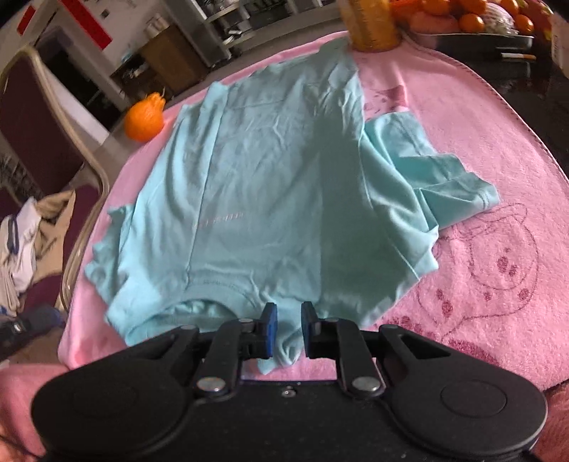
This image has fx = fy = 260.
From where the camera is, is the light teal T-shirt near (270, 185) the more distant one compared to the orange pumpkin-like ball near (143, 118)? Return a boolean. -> false
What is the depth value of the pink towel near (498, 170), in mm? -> 166
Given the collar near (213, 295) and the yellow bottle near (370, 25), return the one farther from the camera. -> yellow bottle
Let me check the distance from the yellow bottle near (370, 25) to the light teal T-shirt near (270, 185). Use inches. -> 12.6
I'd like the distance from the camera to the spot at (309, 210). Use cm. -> 21.7
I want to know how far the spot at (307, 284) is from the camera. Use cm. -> 18.4
